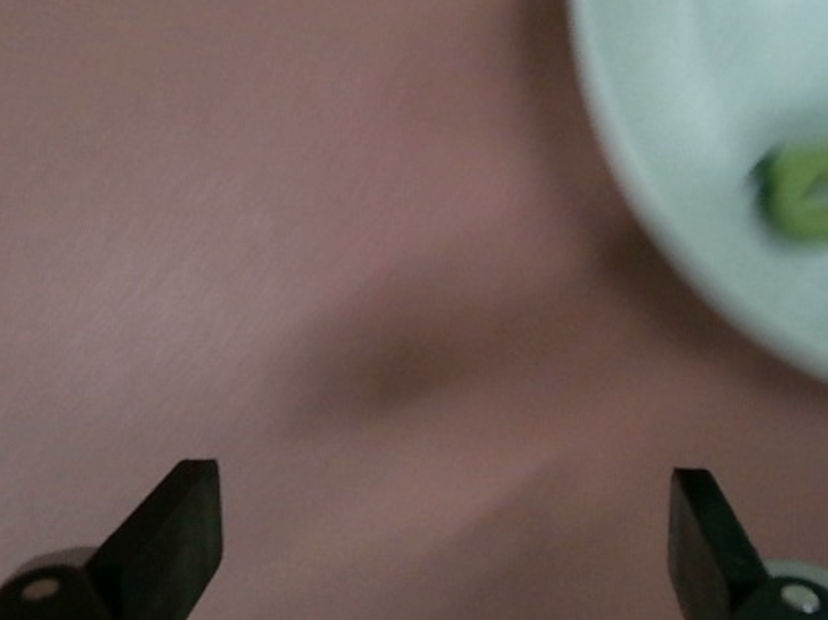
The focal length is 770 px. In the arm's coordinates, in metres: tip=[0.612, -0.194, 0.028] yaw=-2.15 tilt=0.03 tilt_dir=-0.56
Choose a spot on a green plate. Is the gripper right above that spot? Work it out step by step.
Green plate: at (647, 127)
Spot straight below the gripper: (455, 445)
Gap right in the image ~ 0.048 m
Gap up in the image ~ 0.082 m
Image right, in the arm's axes = (cos(yaw), sin(yaw)) = (cos(-2.15), sin(-2.15)) = (-0.547, -0.837)
Image up, in the arm's axes = (-sin(yaw), cos(yaw)) = (0.837, -0.547)
Move = gap right * image right + gap up * image up = 0.048 * (-0.547, -0.837) + 0.082 * (0.837, -0.547) = (0.042, -0.085) m
Target = tip + move = (0.612, -0.194) + (0.042, -0.085) = (0.654, -0.279) m
Length of the move = sqrt(0.042**2 + (-0.085)**2) = 0.095 m
Lined up (within 0.02 m)? 0.095 >= 0.02, so no
